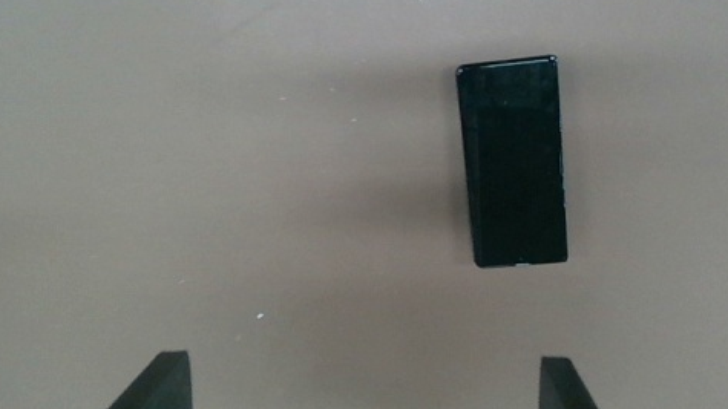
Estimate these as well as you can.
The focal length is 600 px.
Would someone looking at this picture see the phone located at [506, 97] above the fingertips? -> yes
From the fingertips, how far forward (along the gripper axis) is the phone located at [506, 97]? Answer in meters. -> 0.265 meters
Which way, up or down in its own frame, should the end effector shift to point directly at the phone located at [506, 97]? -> up
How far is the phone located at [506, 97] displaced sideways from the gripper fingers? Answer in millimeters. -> right: 81 millimeters
